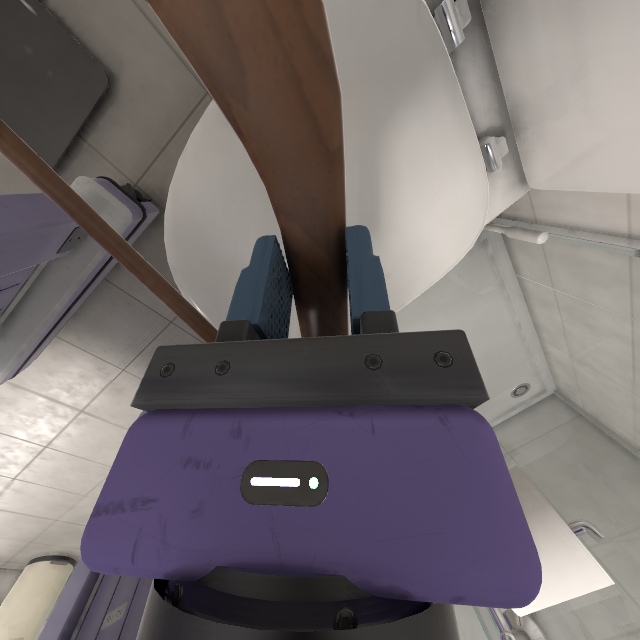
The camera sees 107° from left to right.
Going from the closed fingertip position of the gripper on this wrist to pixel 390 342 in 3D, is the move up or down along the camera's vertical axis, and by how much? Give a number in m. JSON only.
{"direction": "down", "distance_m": 0.039}

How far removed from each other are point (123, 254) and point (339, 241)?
0.119 metres

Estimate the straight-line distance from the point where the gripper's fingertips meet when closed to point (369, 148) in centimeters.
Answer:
24.0

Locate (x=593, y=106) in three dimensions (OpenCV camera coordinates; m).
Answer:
(0.276, -0.215, 0.237)

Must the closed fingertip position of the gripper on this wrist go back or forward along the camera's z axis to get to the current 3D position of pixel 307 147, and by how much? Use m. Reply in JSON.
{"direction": "back", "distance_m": 0.031}

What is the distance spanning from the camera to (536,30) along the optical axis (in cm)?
23.5

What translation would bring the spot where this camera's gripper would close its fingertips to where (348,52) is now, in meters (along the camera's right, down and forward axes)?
(0.031, -0.240, 0.112)

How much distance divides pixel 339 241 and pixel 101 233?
12.6 cm

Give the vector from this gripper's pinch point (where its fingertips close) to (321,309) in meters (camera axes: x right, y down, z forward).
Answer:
(0.003, 0.026, 0.009)

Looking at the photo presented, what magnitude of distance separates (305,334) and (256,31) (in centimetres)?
12.8

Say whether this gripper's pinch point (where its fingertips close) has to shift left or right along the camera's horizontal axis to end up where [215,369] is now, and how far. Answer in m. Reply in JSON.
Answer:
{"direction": "left", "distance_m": 0.029}

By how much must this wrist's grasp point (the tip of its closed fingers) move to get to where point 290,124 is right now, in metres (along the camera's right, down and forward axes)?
(-0.010, -0.045, -0.034)

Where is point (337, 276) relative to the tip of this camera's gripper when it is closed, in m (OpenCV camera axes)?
(0.011, 0.009, -0.002)

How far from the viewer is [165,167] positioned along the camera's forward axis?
0.623m

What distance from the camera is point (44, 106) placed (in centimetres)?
52.0

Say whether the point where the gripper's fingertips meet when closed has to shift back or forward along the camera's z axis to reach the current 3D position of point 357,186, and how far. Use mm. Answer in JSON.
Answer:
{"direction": "forward", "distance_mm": 173}

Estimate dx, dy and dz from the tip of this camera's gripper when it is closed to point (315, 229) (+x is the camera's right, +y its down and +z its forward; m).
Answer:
(0.000, -0.011, -0.014)

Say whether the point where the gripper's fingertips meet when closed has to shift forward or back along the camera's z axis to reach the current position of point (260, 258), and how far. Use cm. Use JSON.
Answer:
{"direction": "back", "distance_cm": 2.3}

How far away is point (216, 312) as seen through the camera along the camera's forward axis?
14.17 inches

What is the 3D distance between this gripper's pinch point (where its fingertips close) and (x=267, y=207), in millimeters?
212
